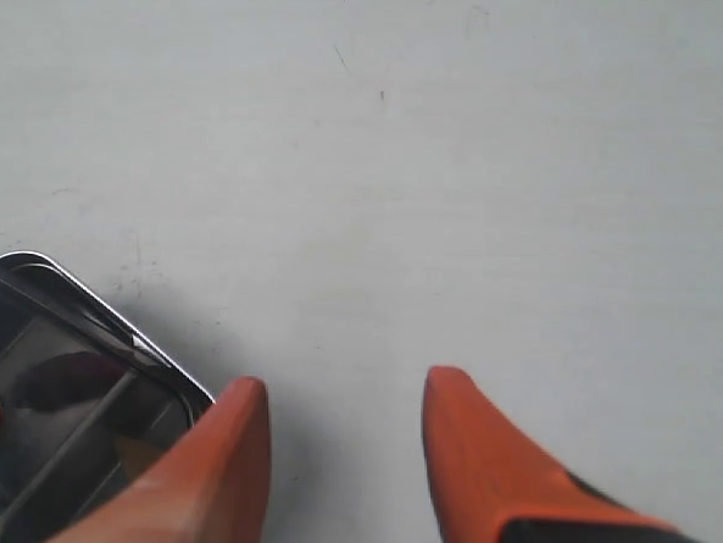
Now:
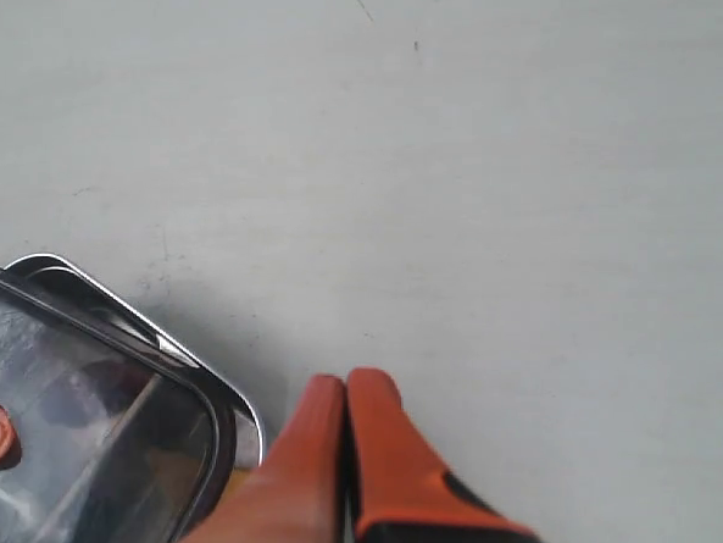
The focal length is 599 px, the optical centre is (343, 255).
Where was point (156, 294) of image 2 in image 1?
[127, 295]
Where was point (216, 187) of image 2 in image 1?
[190, 201]
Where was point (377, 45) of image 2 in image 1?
[347, 90]
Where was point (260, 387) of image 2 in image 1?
[218, 387]
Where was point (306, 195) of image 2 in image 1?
[273, 218]
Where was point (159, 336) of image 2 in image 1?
[134, 335]
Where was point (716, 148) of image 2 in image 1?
[619, 217]
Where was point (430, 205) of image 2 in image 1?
[382, 239]
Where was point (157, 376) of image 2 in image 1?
[132, 371]
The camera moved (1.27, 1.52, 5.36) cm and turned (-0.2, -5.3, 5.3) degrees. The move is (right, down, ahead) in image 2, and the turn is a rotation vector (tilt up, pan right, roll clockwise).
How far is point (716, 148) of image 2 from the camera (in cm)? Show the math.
In image 1: (619, 217)
Lens distortion: small
Without the rotation = (619, 217) rotated by (0.2, 5.3, -5.3) degrees = (684, 184)
Parallax in y = 184 − 148 = 36 px
Pixels from centre = 184 − 255 = -71 px
Depth = (focal length × move down − pixels from centre × move ahead) / parallax = (599 × 1.52 − (-71) × 5.36) / 36 = (910.48 − (-380.56)) / 36 = 1291.04 / 36 = 35.9 cm
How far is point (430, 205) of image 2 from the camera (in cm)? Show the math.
In image 1: (382, 239)
Lens distortion: small
Without the rotation = (382, 239) rotated by (0.2, 5.3, -5.3) degrees = (436, 231)
Parallax in y = 231 − 205 = 26 px
Pixels from centre = 231 − 255 = -24 px
Depth = (focal length × move down − pixels from centre × move ahead) / parallax = (599 × 1.52 − (-24) × 5.36) / 26 = (910.48 − (-128.64)) / 26 = 1039.12 / 26 = 40.0 cm
